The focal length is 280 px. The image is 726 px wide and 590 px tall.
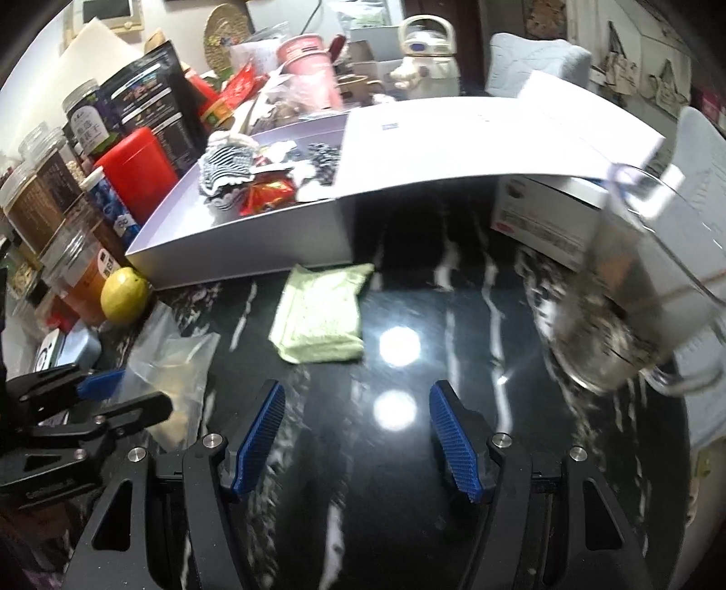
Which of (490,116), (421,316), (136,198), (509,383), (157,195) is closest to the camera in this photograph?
(509,383)

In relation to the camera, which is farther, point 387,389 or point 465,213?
point 465,213

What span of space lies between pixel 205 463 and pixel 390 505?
9.8 cm

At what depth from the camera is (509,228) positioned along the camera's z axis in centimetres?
19.7

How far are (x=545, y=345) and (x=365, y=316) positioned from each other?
12.2 cm

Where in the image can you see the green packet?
[322, 313]

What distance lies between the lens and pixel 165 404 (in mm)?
127

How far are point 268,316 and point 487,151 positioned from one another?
19.9cm

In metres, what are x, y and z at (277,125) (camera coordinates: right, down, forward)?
(-0.114, -0.262, 0.324)

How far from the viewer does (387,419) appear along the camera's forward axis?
0.144m

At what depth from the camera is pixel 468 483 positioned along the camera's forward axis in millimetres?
67

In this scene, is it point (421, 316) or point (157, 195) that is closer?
point (421, 316)

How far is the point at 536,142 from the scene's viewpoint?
0.157 m

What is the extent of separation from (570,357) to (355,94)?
51.3 centimetres

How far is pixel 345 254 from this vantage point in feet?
0.673

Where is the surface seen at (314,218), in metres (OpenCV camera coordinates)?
(-0.029, -0.061, 0.178)

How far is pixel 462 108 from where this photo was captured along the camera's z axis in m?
0.222

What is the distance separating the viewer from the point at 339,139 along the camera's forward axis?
32.1 centimetres
